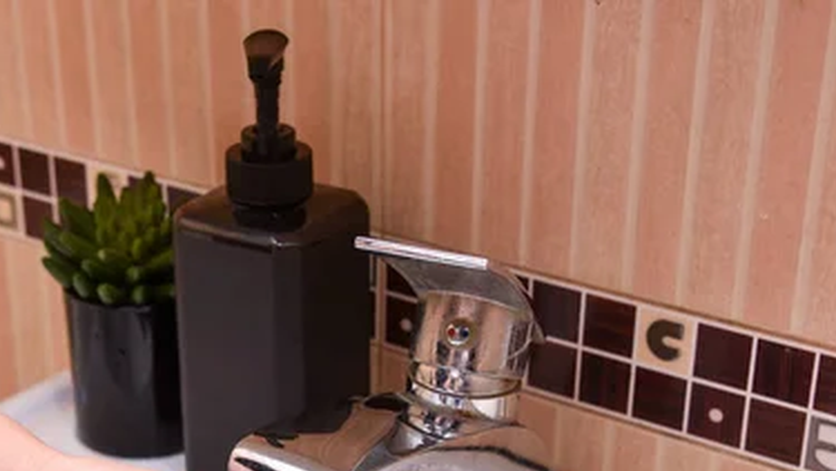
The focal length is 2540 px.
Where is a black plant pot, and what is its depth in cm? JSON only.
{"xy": [125, 378], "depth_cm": 112.8}
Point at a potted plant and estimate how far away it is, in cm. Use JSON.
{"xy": [121, 318], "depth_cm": 111.2}
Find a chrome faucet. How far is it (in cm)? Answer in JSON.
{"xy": [431, 436], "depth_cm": 99.5}
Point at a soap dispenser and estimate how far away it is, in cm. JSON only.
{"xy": [268, 291], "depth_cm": 103.5}
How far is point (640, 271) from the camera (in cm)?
102.5
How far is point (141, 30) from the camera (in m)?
1.137
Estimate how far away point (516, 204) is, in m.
1.049
